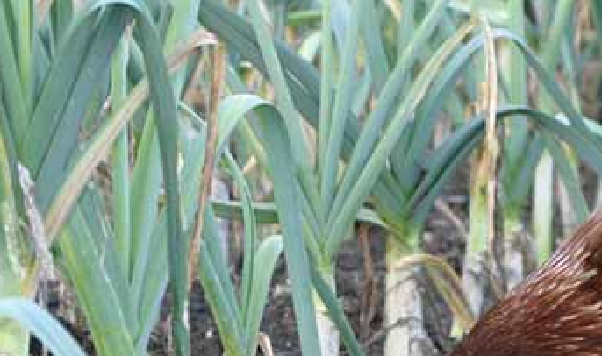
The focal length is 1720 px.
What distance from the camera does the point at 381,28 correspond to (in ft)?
10.1

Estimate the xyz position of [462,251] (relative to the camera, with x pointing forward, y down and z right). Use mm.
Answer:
(3891, 167, 366)

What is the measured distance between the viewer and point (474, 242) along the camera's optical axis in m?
3.14

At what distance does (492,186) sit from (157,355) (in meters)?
0.89

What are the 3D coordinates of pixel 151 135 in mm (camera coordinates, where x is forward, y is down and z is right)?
(2032, -50, -176)

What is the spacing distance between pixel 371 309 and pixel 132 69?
934mm

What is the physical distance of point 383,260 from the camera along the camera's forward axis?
3793mm

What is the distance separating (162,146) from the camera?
183 cm

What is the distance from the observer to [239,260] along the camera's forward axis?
138 inches

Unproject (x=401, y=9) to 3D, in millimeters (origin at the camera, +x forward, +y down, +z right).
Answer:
(2836, -278, 165)

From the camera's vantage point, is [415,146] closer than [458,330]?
Yes

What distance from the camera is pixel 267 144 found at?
7.20 feet

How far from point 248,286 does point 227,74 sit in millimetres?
377

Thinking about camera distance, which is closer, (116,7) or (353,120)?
(116,7)

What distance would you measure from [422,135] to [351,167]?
269 millimetres

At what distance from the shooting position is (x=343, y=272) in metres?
3.79

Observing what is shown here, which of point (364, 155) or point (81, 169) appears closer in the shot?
point (81, 169)

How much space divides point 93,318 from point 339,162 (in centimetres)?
82

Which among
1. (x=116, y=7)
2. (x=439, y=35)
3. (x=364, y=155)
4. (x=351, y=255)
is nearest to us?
(x=116, y=7)

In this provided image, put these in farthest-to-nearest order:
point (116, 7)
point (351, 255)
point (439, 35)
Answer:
point (351, 255) > point (439, 35) > point (116, 7)

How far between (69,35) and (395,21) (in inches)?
55.9

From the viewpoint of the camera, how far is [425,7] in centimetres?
306

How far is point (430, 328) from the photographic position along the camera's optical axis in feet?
11.2
